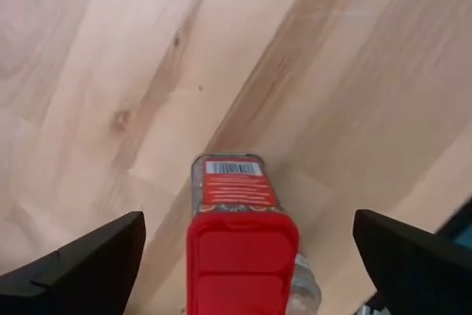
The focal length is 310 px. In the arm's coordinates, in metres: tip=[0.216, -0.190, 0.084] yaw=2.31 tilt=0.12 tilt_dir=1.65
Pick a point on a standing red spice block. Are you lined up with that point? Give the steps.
Standing red spice block: pixel (241, 259)
Going straight down, the gripper lands at: (232, 184)
Gap right in the image ≈ 0.001 m
Gap up in the image ≈ -0.023 m
Image right, in the arm's axes = (cos(yaw), sin(yaw)) = (cos(2.31), sin(2.31)) = (-0.674, 0.739)
Image up, in the arm's axes = (-sin(yaw), cos(yaw)) = (-0.739, -0.674)
Move = gap right * image right + gap up * image up = 0.001 * (-0.674, 0.739) + (-0.023) * (-0.739, -0.674) = (0.016, 0.016) m
Target = tip + move = (0.216, -0.190) + (0.016, 0.016) = (0.232, -0.174) m
Distance to move = sqrt(0.016^2 + 0.016^2) = 0.023 m
Lined up (within 0.02 m)? 0.023 >= 0.02, so no
